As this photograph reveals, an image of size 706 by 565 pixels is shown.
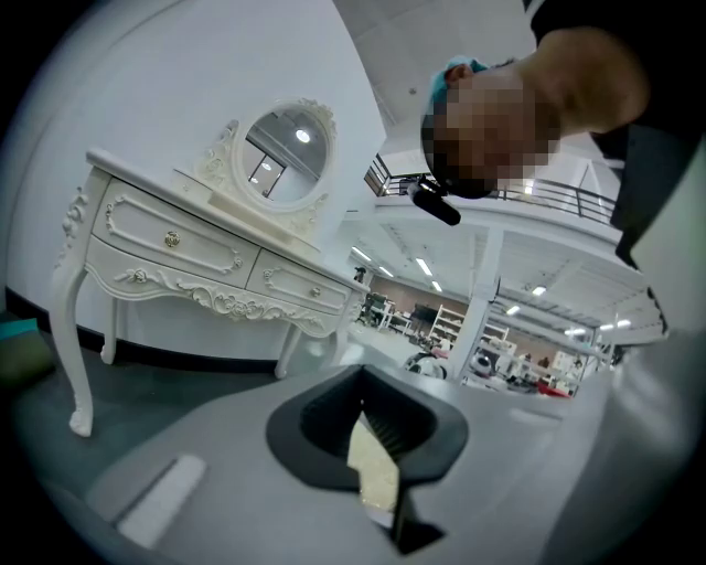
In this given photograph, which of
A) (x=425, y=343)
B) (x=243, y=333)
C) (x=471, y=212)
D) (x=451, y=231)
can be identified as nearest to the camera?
(x=243, y=333)

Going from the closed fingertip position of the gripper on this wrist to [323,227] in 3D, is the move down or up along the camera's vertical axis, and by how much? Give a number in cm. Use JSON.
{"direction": "up", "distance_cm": 38.2}

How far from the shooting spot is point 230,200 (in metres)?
0.48

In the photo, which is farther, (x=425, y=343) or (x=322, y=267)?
(x=425, y=343)

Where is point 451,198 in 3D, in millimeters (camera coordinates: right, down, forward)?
(1514, -1380, 2291)

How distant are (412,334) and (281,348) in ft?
18.32

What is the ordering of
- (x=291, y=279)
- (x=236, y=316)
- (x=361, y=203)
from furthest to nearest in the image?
1. (x=361, y=203)
2. (x=291, y=279)
3. (x=236, y=316)

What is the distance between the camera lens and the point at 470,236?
8.493ft

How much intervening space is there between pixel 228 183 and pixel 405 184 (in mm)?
3601

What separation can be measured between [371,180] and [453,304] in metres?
5.02

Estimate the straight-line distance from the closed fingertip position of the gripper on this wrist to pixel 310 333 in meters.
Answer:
0.50

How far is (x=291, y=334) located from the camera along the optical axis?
0.92 metres

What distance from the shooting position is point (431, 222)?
263.4cm

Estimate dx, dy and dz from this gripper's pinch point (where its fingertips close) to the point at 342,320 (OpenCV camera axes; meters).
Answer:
(-0.070, 0.103, 0.591)

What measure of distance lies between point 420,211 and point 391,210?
2.060 ft

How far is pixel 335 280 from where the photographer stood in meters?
0.58

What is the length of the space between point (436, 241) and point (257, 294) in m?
3.81

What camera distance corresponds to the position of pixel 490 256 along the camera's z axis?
189.6 centimetres

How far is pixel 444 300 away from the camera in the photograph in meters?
5.80

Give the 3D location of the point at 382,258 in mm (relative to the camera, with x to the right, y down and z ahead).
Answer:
(813, -821, 5322)

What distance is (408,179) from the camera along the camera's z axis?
3.19m

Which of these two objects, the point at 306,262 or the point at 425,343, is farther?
the point at 425,343

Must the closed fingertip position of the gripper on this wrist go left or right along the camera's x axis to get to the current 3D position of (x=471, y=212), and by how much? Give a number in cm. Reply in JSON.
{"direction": "right", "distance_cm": 172.8}

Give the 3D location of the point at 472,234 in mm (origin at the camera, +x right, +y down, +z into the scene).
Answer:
(1955, -841, 2437)

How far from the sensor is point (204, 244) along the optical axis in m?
0.28

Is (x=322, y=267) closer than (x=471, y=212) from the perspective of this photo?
Yes

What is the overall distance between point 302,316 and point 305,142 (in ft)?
3.19
